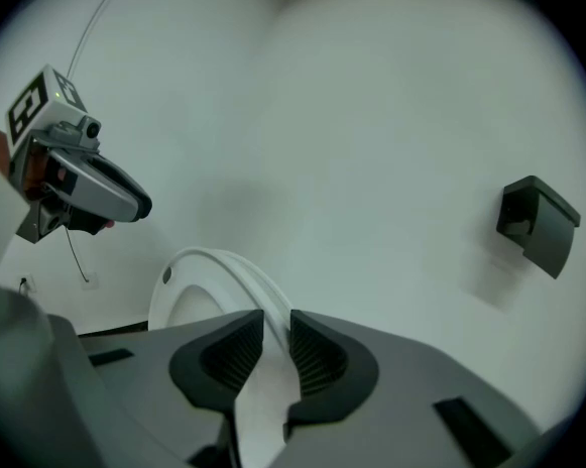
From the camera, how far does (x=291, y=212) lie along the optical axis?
1.462 feet

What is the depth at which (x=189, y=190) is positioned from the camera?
0.560 m

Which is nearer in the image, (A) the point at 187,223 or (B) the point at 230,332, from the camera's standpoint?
(B) the point at 230,332

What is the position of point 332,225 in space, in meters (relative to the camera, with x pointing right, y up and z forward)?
(0.099, 0.022, 0.381)

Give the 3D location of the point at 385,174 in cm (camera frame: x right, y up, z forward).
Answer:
(21.1, 13.3, 30.8)

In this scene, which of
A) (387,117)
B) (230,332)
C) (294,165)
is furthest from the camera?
(294,165)

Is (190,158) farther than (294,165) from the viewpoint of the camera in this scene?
Yes

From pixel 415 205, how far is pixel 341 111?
1.012 ft

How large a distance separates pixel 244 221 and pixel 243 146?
0.294 m

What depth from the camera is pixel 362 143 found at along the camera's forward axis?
0.330 meters

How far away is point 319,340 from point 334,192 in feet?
1.166

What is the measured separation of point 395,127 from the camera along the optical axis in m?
0.283

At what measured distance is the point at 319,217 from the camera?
15.76 inches

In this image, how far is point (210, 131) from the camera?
0.554 m

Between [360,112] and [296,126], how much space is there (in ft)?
0.649

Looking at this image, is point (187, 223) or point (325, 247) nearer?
point (325, 247)

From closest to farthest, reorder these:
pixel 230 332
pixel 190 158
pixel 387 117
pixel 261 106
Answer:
1. pixel 230 332
2. pixel 387 117
3. pixel 261 106
4. pixel 190 158

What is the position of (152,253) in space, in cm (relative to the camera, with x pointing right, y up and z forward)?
(-63.4, -8.9, 52.9)

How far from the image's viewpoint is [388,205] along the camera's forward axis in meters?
0.309

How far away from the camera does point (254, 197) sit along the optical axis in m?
0.513

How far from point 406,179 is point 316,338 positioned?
36.1cm

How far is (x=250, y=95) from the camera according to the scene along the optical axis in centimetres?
52.5

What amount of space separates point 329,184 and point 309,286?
0.936 ft
